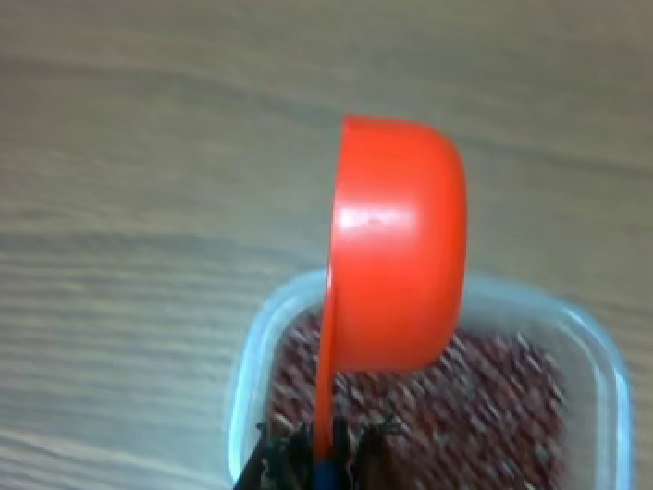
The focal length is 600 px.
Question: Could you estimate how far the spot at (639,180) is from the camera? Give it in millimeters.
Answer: Estimated at 341 mm.

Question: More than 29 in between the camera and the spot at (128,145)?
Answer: No.

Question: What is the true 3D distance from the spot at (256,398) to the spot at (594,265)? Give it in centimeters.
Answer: Somewhere around 20.1 cm.

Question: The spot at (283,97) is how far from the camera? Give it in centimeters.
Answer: Looks like 36.2 cm.

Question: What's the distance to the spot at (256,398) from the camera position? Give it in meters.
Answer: That's 0.244 m.

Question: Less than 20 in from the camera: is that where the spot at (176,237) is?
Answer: Yes.

